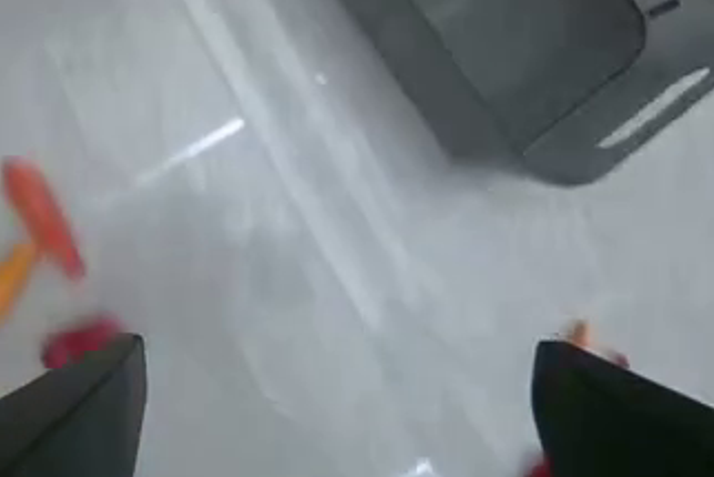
How far left or right should I steer the arm to line up with the grey basket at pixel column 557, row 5? [centimetres] Tell me briefly. -> Approximately 12.7 centimeters right.
How far does the camera sit from the grey basket? [centimetres] Tell me briefly. -> Roughly 35.4 centimeters.
